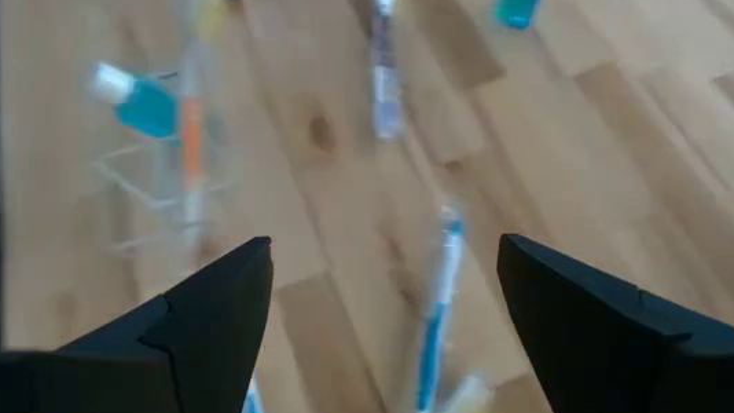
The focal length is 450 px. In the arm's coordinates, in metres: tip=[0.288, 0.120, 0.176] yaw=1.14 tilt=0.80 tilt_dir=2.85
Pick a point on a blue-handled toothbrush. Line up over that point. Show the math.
Blue-handled toothbrush: at (436, 306)
Where the gripper would land: (410, 329)
Gap right in the image: about 0.017 m
Gap up in the image: about 0.013 m
Image right, in the arm's axes = (cos(yaw), sin(yaw)) = (cos(1.14), sin(1.14)) = (0.418, 0.909)
Image up, in the arm's axes = (-sin(yaw), cos(yaw)) = (-0.909, 0.418)
Move = gap right * image right + gap up * image up = 0.017 * (0.418, 0.909) + 0.013 * (-0.909, 0.418) = (-0.005, 0.021) m
New position = tip + move = (0.288, 0.120) + (-0.005, 0.021) = (0.283, 0.141) m
Distance to move = sqrt((-0.005)^2 + 0.021^2) = 0.022 m
Lined up to begin with (within 0.02 m)? 0.022 >= 0.02, so no
